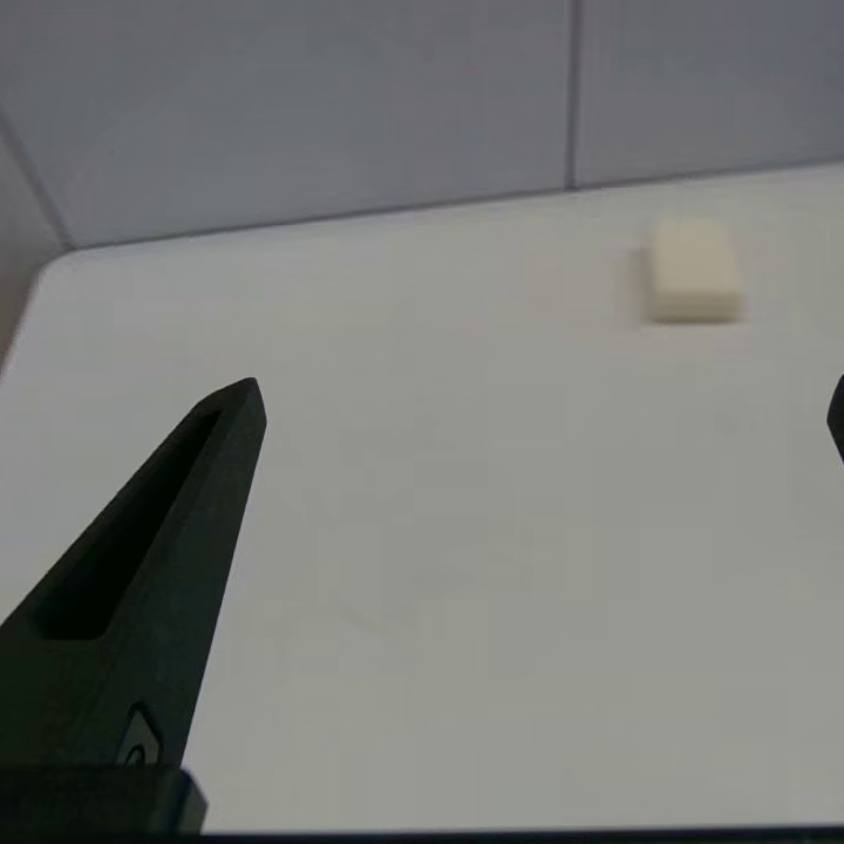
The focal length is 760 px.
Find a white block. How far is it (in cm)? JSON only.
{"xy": [694, 273], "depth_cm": 50.0}
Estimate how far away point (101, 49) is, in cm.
48.7
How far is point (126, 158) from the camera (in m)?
0.546
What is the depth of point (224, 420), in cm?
10.5
